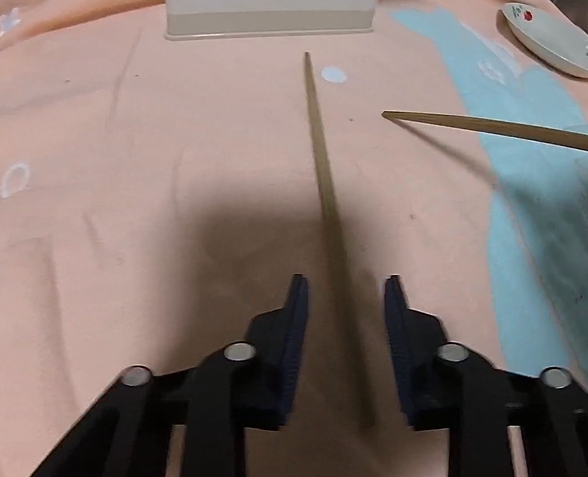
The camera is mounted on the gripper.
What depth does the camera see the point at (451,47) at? 0.289m or so.
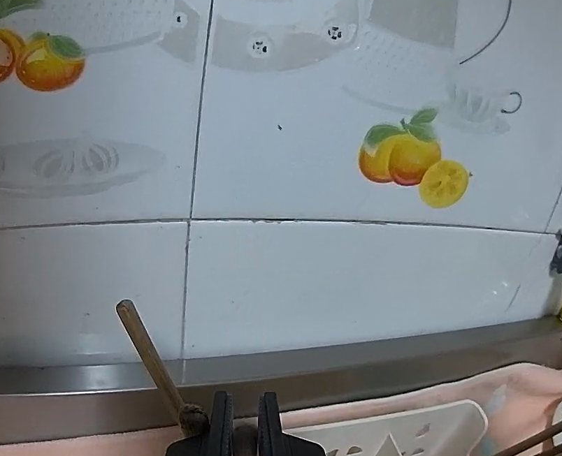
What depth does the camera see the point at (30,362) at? 0.251m or so.
